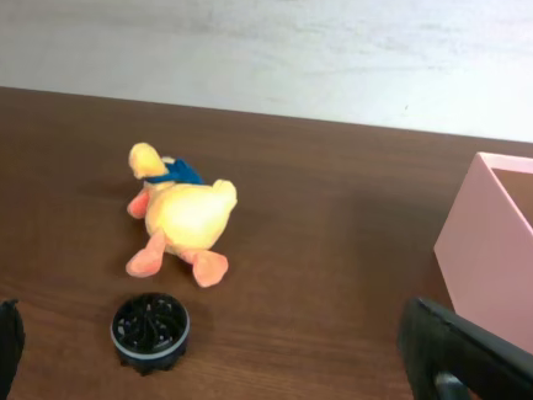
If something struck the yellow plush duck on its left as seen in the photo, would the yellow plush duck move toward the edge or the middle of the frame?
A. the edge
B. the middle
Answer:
B
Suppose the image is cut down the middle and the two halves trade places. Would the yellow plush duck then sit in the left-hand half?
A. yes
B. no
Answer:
B
